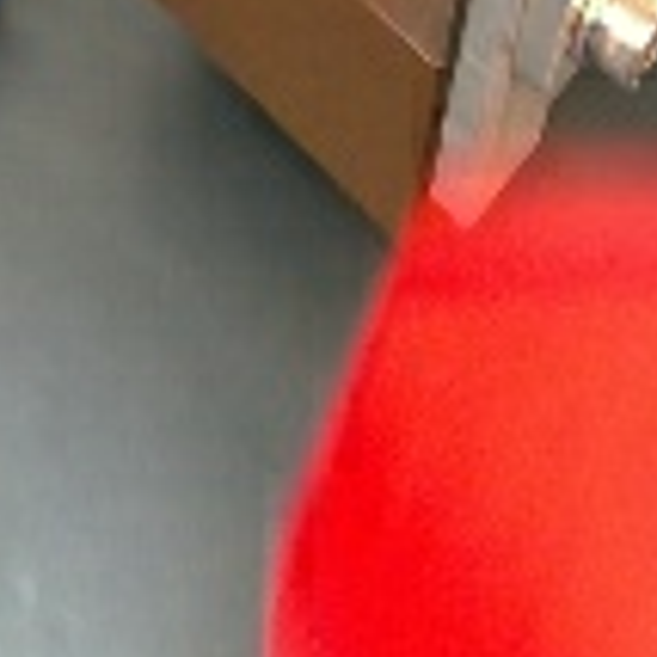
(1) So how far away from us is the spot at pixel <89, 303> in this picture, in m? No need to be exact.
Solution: 0.15 meters from the camera.
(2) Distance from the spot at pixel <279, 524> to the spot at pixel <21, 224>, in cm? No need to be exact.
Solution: About 6 centimeters apart.
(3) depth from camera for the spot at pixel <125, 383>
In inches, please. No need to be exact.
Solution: It's 6 inches away.
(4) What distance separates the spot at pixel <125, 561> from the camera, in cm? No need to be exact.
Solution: Looks like 13 centimeters.
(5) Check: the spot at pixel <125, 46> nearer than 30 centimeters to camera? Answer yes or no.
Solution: Yes.
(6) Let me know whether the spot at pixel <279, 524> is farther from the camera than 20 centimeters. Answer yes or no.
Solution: No.
